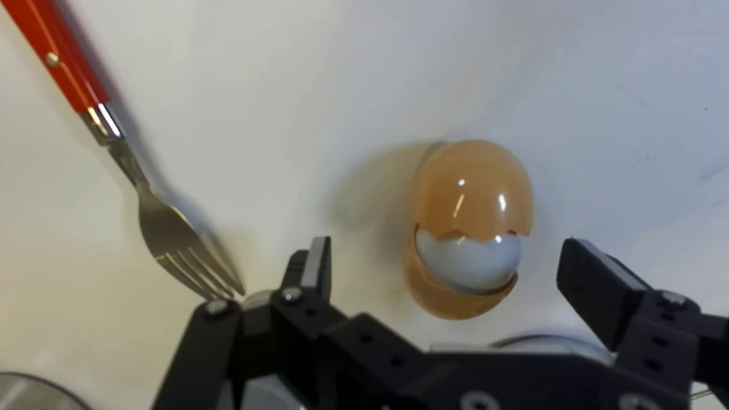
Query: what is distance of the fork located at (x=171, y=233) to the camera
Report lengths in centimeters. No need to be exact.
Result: Its depth is about 18 cm.
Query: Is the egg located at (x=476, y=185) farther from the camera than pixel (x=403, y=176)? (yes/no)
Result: No
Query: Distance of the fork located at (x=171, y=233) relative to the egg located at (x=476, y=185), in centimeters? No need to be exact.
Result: My estimate is 13 cm.
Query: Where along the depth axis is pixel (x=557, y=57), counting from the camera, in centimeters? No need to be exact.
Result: The camera is 15 cm from pixel (x=557, y=57).
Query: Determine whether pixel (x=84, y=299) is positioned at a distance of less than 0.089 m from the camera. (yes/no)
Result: No
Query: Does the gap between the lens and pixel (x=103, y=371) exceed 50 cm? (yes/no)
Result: No
